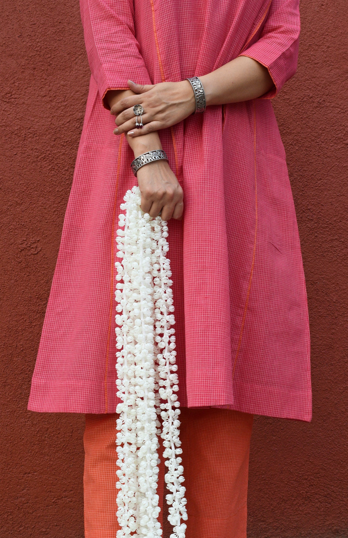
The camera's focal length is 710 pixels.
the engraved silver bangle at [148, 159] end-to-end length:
0.064 m
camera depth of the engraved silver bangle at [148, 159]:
1.226 m
